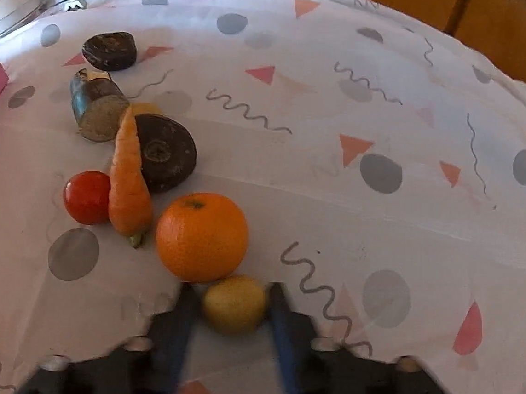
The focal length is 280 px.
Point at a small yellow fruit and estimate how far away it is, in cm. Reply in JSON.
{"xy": [235, 304], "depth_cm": 10.2}
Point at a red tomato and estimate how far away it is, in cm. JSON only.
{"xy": [86, 197], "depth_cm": 12.4}
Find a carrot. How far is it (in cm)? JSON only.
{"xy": [128, 179], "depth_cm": 11.7}
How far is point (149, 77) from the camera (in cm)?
19.7
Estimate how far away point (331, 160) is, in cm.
16.0
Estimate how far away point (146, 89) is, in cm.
19.0
